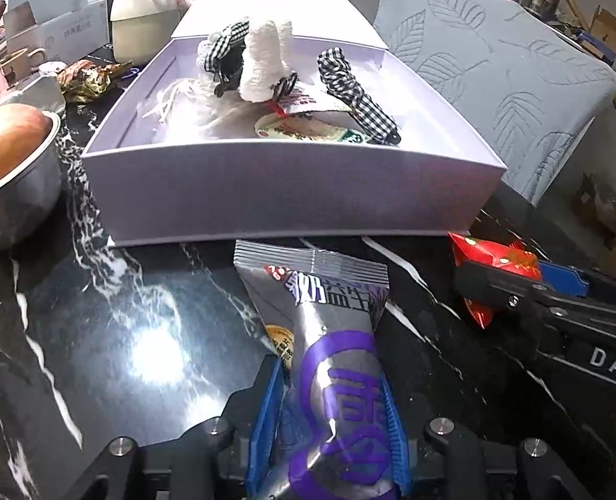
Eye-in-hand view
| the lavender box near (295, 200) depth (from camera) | 15.5 cm |
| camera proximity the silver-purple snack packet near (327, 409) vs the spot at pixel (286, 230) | the silver-purple snack packet near (327, 409) |
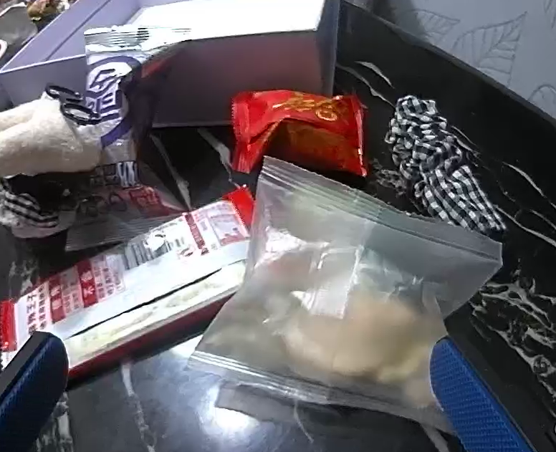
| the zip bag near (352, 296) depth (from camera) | 12.6 cm |
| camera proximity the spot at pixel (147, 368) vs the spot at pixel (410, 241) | the spot at pixel (410, 241) |
